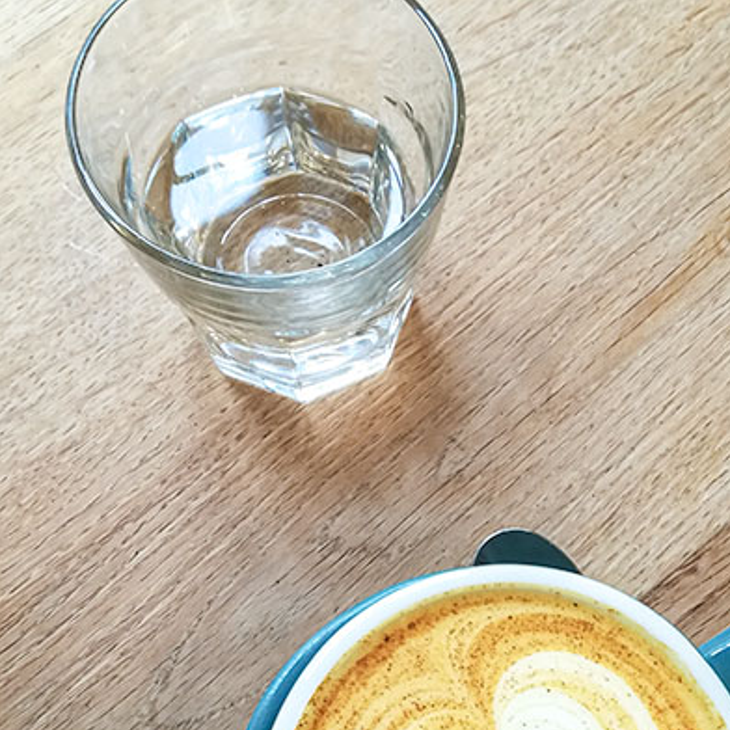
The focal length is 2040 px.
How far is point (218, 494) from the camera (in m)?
0.467
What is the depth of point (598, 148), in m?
0.498
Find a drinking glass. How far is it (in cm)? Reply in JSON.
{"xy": [272, 153], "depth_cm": 48.1}
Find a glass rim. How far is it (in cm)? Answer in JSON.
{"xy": [295, 274], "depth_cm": 42.5}
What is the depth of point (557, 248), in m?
0.490
